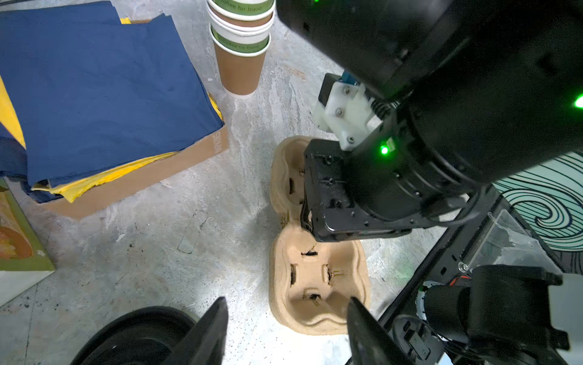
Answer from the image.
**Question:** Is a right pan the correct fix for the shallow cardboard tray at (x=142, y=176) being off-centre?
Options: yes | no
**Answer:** no

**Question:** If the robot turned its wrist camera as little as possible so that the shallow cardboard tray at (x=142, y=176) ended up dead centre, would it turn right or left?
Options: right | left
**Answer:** left

